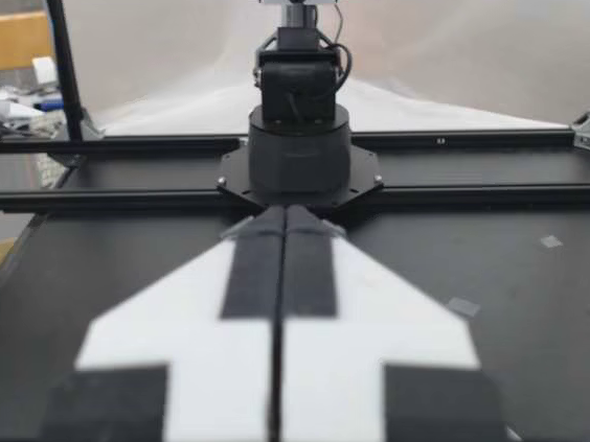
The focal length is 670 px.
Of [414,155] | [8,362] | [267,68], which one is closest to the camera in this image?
[8,362]

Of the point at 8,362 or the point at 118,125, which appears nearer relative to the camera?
the point at 8,362

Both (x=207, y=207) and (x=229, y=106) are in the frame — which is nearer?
(x=207, y=207)

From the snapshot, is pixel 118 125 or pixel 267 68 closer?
pixel 267 68

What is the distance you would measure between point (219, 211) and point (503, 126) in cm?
46.1

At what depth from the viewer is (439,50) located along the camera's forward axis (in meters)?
1.021

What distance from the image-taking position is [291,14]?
0.695 m

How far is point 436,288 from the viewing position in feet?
2.121

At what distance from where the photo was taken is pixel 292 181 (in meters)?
0.753

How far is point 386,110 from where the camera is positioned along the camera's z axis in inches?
41.58

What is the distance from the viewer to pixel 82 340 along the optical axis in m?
0.581

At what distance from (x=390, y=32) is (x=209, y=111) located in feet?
1.006

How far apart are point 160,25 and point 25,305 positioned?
1.638 ft

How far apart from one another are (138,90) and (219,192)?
308 mm

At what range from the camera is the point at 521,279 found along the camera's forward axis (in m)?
0.658

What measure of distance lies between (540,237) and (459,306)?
0.165 meters

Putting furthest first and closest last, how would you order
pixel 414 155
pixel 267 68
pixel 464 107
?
pixel 464 107 → pixel 414 155 → pixel 267 68

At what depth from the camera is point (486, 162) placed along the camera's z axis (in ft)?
2.914

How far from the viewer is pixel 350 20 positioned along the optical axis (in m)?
1.066

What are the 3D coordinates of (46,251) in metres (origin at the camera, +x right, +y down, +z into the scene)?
(-0.268, 0.033, 0.713)

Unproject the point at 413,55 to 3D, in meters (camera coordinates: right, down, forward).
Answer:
(0.184, -0.257, 1.045)

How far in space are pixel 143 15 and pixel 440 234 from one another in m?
0.528

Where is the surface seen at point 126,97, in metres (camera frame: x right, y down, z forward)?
(-0.254, -0.186, 0.998)
